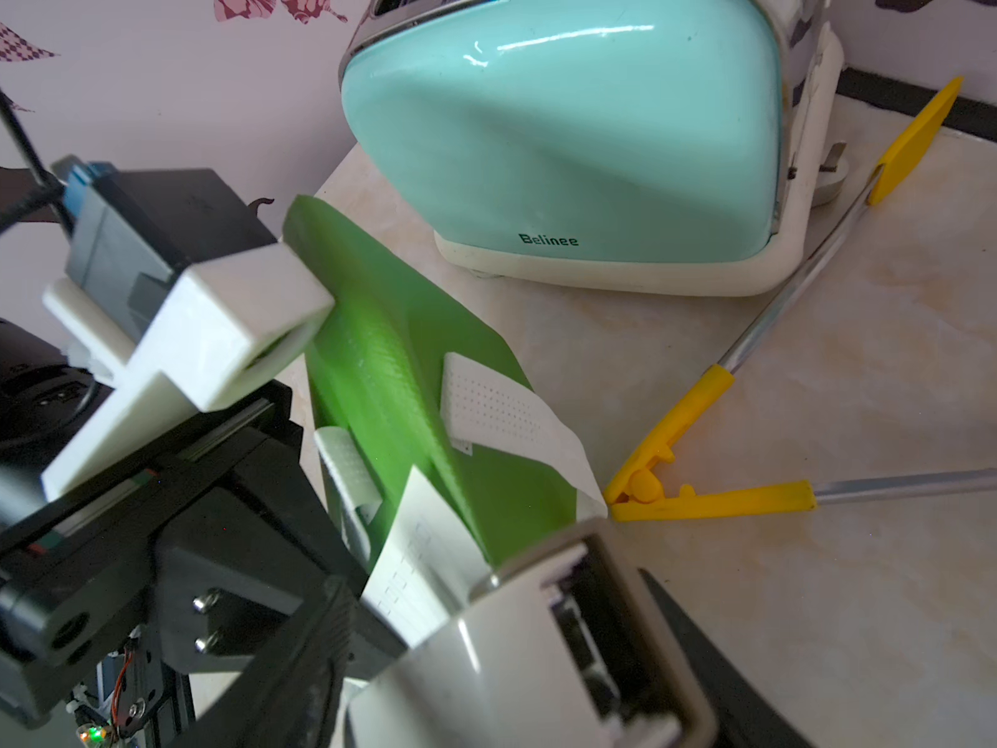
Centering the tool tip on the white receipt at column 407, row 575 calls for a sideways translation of 23 mm to the left.
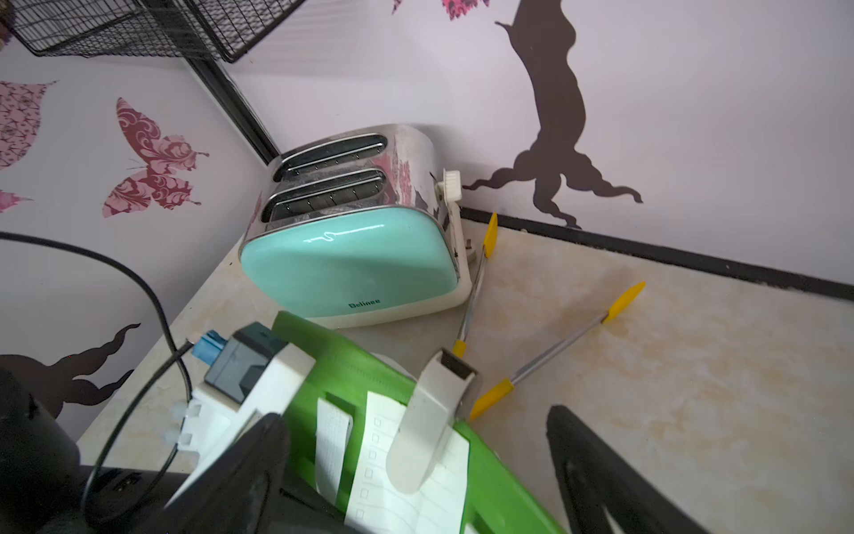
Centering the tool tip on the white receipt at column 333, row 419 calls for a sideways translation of 57 mm to the left.
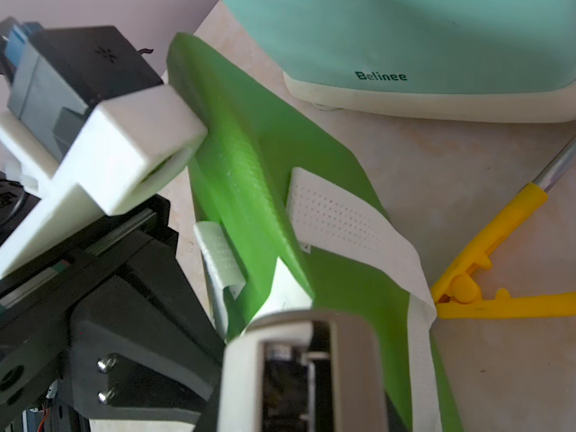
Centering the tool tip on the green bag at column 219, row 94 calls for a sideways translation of 29 mm to the left.
